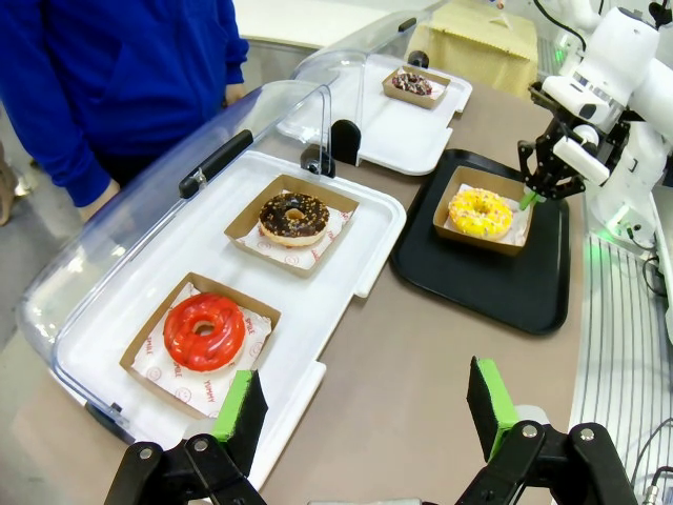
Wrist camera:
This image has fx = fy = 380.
closer: pixel (599, 362) or the tabletop @ (421, 368):
the tabletop @ (421, 368)
closest to lens, pixel (78, 288) or pixel (628, 45):
pixel (78, 288)
camera proximity pixel (420, 324) vs pixel (446, 182):
pixel (420, 324)
pixel (383, 184) distance to camera:
61.9 centimetres
